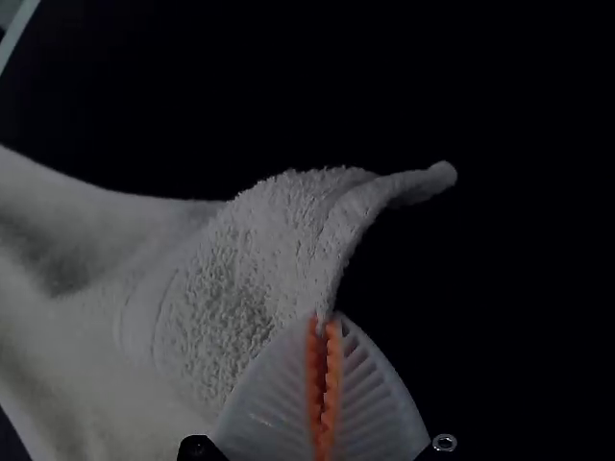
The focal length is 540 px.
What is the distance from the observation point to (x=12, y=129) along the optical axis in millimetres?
459

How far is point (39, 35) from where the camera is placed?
52.5cm

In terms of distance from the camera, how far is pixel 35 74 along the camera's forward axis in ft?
1.561
